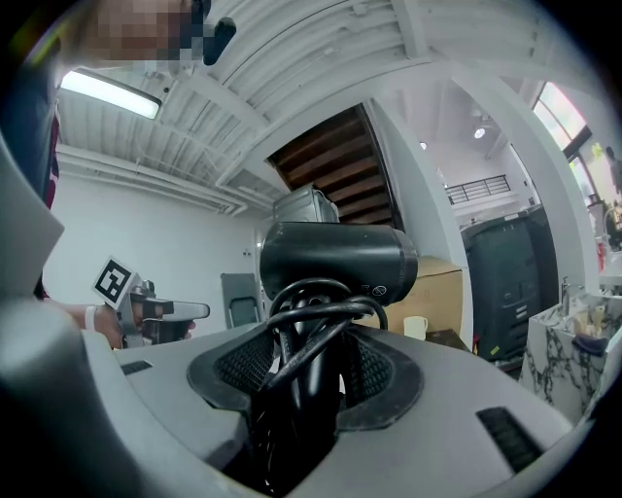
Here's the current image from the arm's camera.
### Which one is more in the foreground, the surface at [294, 157] or the surface at [415, 201]?
The surface at [415, 201]

### Work out which of the surface at [199, 145] and the hair dryer located at [334, 260] is closer to the camera.
The hair dryer located at [334, 260]

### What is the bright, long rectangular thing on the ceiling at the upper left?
A fluorescent-style ceiling light

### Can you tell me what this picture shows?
A fisheye view from a gripper holding a black hair dryer with its cord wrapped around it, in a white room with exposed ceiling beams, a wooden staircase and a marbled counter.

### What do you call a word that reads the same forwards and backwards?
A palindrome

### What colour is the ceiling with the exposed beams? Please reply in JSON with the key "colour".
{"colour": "white"}

### How far away from the viewer does the surface at [320, 161] sit? Spell it out.
One hundred sixty-eight centimetres

